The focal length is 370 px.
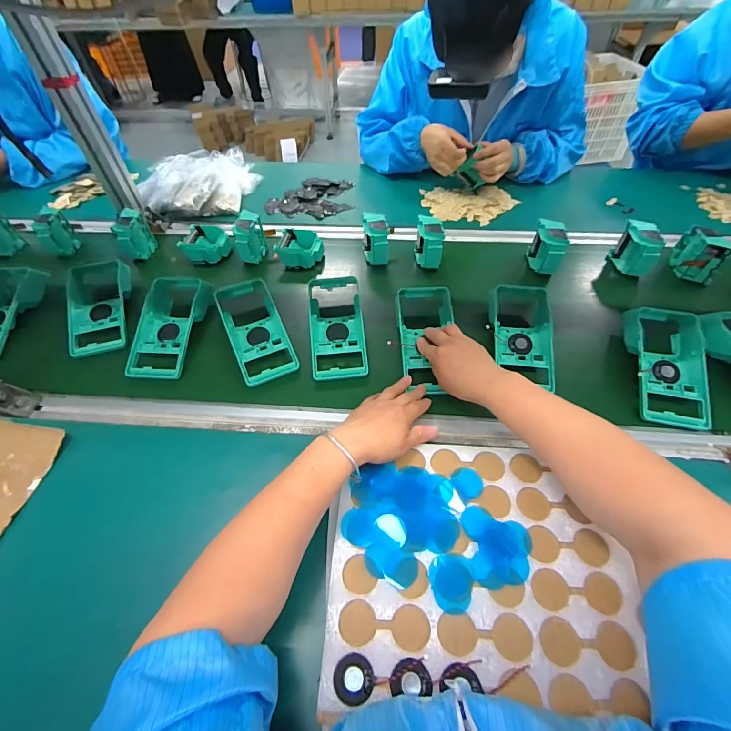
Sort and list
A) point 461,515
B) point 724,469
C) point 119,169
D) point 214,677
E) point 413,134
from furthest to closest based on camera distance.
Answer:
point 413,134, point 119,169, point 724,469, point 461,515, point 214,677

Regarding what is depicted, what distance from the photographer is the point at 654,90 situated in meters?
0.899

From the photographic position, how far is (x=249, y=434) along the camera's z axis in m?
0.488

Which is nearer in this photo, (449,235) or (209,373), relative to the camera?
(209,373)

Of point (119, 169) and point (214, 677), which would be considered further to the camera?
point (119, 169)

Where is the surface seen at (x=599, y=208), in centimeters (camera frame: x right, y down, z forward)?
(53.8, -36.2, 86.2)

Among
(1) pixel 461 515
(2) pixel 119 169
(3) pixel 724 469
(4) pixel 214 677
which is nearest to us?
(4) pixel 214 677

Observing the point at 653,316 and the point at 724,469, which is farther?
the point at 653,316

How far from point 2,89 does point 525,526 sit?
4.653ft

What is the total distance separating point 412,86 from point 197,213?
557 mm

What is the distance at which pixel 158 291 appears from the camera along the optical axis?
618mm

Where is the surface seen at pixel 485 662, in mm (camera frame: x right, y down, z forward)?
(103, 255, 321)

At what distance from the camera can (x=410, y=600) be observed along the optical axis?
351mm

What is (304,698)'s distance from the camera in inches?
13.45

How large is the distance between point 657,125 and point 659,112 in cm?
2.6

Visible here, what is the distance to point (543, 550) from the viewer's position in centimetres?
37.3

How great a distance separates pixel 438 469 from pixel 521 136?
0.836 m

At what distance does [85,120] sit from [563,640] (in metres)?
0.983

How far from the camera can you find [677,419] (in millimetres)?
485

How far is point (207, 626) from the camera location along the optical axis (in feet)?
0.895

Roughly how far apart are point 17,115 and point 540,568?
1.422 metres

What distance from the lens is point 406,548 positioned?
0.374 meters

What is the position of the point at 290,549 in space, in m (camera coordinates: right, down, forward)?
(-0.064, 0.158, 0.323)
